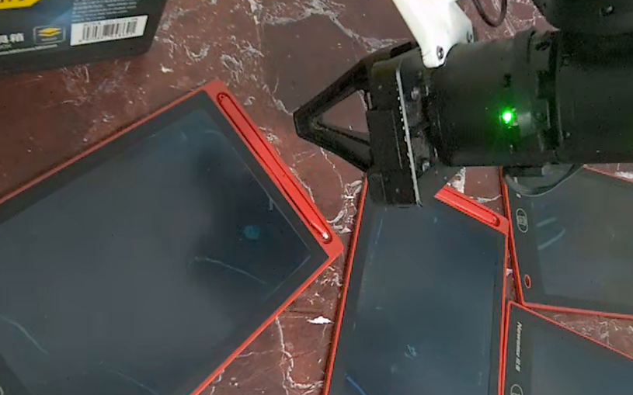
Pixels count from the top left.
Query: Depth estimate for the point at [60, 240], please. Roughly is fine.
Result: 29 centimetres
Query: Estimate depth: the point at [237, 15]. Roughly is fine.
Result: 40 centimetres
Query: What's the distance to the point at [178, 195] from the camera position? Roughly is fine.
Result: 33 centimetres
